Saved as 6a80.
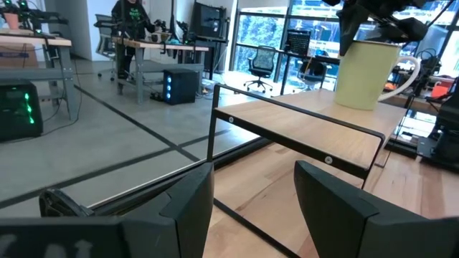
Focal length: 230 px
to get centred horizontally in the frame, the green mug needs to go left.
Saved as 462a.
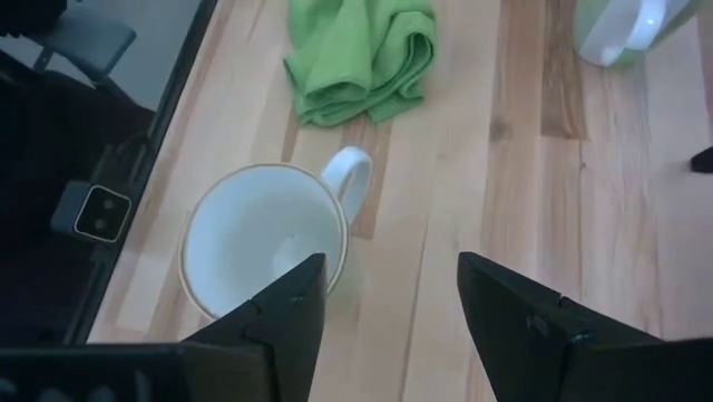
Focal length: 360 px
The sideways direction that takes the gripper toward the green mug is right.
